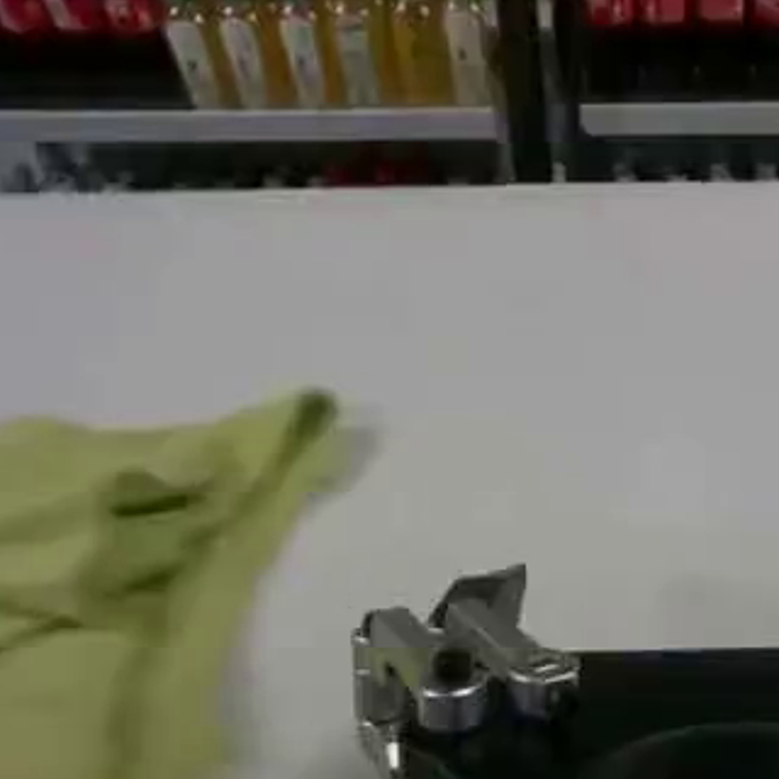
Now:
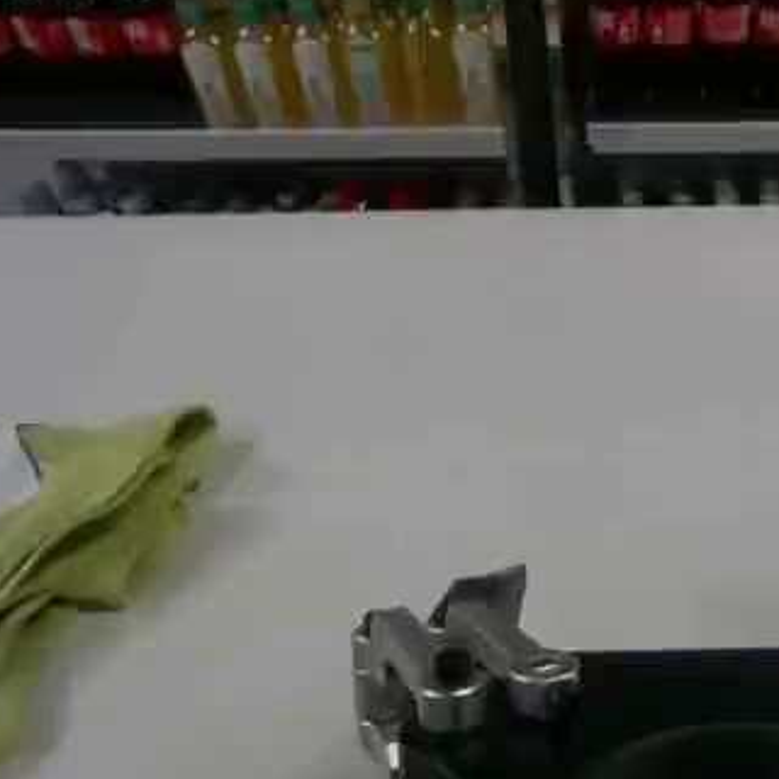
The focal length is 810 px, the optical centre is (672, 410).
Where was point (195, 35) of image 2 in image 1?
[179, 13]
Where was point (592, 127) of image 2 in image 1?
[585, 109]
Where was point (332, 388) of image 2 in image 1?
[319, 370]
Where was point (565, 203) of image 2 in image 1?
[559, 184]
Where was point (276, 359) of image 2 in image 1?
[261, 341]
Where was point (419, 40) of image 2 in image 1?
[409, 18]
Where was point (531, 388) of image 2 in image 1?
[525, 370]
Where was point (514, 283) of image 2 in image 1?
[507, 264]
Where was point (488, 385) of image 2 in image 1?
[480, 367]
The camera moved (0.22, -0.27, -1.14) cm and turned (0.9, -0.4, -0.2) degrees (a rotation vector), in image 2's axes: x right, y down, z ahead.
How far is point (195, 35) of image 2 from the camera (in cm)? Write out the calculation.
Same point in image 1: (179, 13)
Lens distortion: small
With the camera's turn undone = (179, 13) rotated by (-0.9, 0.4, 0.2) degrees = (192, 29)
Shift in y = 29 − 35 = -6 px, too small to triangulate
Depth by eye ≈ 103.6 cm
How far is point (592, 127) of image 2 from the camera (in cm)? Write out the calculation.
Same point in image 1: (585, 109)
Lens distortion: small
With the camera's turn undone = (585, 109) rotated by (-0.9, 0.4, 0.2) degrees = (592, 123)
Shift in y = 123 − 127 = -4 px, too small to triangulate
Depth by eye ≈ 104.8 cm
